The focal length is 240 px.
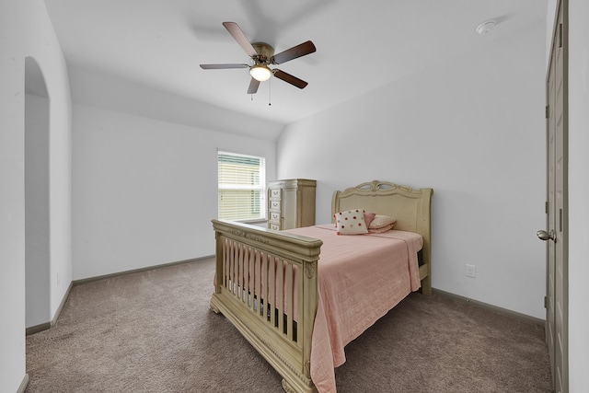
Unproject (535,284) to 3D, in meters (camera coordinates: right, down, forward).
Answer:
(2.11, 0.77, 2.10)

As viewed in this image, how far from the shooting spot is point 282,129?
194 inches

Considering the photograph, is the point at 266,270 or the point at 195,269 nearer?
the point at 266,270

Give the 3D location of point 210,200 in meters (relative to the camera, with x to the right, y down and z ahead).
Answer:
(-1.47, 0.06, 4.19)

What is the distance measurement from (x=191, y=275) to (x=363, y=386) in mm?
2640

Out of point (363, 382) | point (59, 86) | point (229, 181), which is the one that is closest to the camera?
point (363, 382)

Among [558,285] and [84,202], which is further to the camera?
[84,202]

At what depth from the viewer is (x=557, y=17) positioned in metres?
1.21

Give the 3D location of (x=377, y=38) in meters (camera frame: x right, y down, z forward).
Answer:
(0.77, -1.46, 2.21)

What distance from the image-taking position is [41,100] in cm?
198

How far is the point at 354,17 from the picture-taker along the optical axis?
6.40 ft

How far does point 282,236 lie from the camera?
141cm

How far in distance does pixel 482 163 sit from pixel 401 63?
1361mm

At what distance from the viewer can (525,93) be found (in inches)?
84.0

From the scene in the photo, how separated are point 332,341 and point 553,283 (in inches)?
54.1

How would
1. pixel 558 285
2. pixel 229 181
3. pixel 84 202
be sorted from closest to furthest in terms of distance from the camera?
pixel 558 285 < pixel 84 202 < pixel 229 181

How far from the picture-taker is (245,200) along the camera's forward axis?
15.7 ft

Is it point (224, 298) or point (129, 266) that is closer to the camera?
point (224, 298)

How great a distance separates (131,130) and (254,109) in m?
1.84

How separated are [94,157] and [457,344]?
14.3 ft

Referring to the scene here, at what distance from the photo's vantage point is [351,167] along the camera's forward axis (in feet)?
11.8

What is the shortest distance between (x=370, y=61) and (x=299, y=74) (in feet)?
2.65

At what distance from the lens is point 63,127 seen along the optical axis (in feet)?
8.28
